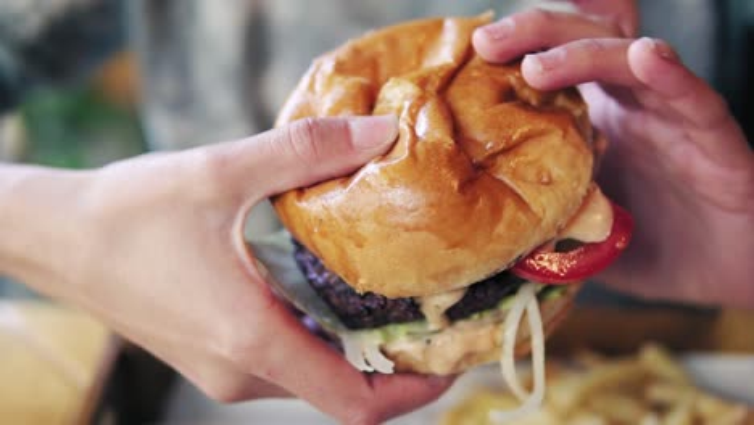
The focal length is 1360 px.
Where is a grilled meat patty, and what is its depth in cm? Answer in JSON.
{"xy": [393, 306], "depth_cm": 42.9}
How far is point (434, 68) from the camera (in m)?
0.426
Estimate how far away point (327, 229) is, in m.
0.409
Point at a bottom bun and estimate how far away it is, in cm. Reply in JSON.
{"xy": [471, 342], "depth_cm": 43.4}
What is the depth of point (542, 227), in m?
0.405
